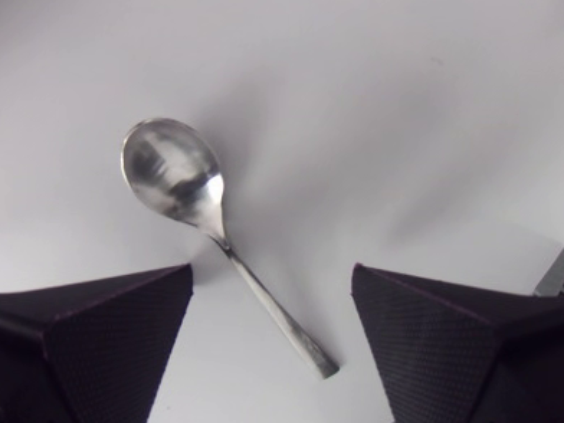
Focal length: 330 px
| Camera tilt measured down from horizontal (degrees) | 72 deg |
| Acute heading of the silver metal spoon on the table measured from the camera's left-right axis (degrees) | 55 deg |
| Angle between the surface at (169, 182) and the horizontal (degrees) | 13 deg |
